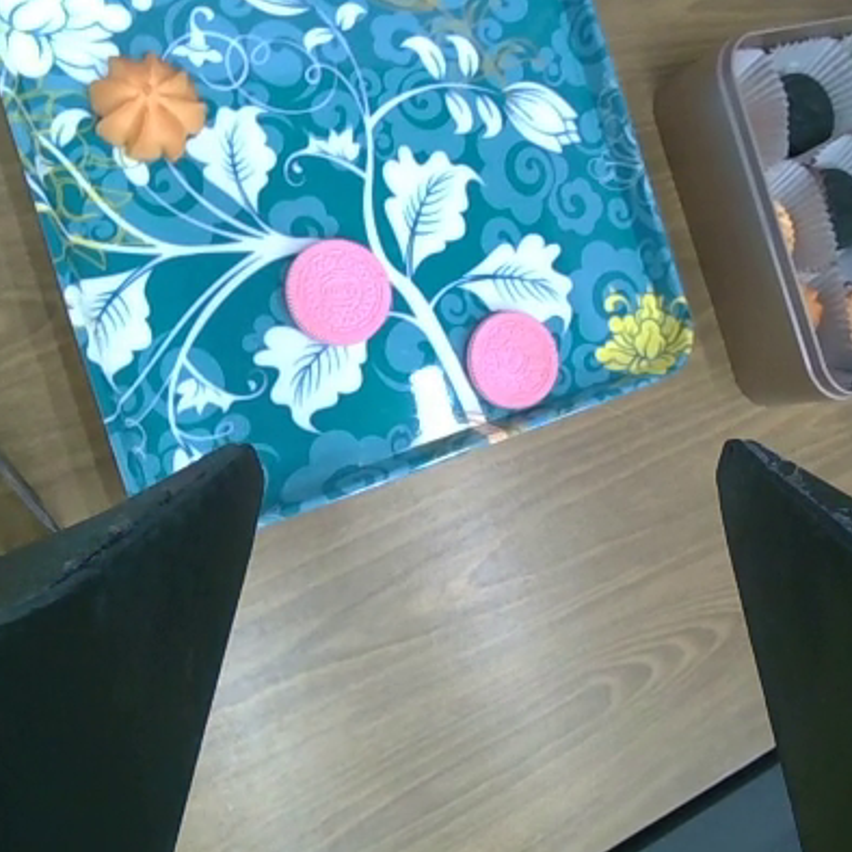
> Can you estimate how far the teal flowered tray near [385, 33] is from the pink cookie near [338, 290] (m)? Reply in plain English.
The vector from the pink cookie near [338, 290] to the teal flowered tray near [385, 33] has a length of 0.123 m.
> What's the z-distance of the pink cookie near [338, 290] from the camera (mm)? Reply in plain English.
The camera sees the pink cookie near [338, 290] at a depth of 351 mm.
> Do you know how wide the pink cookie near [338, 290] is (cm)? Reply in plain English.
The width across the pink cookie near [338, 290] works out to 4.3 cm.
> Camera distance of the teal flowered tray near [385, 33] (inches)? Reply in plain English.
The range from the camera to the teal flowered tray near [385, 33] is 14.9 in.
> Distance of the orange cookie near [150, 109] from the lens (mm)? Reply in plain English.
The orange cookie near [150, 109] lies at roughly 323 mm from the camera.
